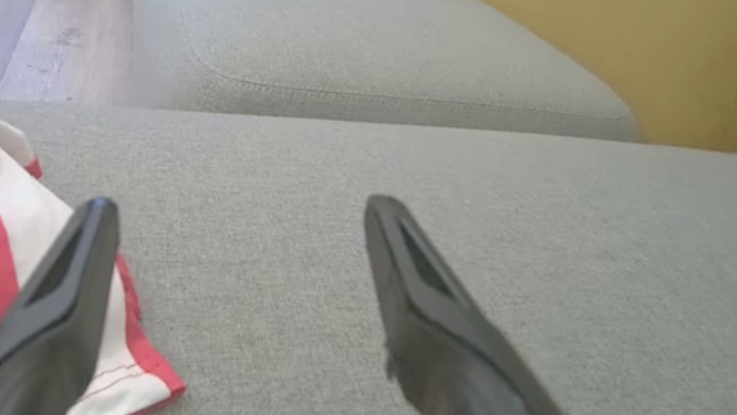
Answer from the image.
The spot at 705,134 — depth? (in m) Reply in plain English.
0.801 m from the camera.
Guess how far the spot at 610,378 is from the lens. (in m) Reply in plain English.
0.282 m from the camera.
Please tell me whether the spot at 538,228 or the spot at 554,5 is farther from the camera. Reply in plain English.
The spot at 554,5 is the farther one.
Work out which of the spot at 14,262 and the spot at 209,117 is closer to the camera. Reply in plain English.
The spot at 14,262 is closer to the camera.
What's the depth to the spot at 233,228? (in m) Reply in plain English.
Roughly 0.295 m.
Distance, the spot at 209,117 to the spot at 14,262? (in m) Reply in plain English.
Estimated: 0.246 m.
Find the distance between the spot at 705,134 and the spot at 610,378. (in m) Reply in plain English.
It's about 0.612 m.
